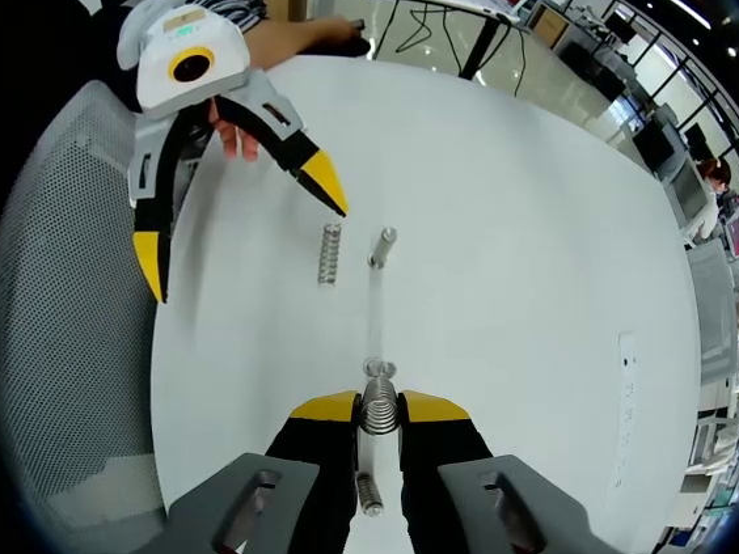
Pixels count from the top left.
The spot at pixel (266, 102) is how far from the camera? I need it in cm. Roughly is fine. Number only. 16
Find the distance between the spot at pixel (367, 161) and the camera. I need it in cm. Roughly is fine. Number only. 29
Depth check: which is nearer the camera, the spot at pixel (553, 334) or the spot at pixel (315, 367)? spot at pixel (315, 367)
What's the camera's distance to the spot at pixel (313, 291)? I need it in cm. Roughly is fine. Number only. 23
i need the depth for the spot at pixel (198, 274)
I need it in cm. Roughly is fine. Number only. 22
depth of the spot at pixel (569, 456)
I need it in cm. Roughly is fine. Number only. 21
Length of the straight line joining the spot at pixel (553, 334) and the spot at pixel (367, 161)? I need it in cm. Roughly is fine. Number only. 28
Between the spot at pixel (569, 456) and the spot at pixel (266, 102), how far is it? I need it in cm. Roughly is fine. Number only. 46
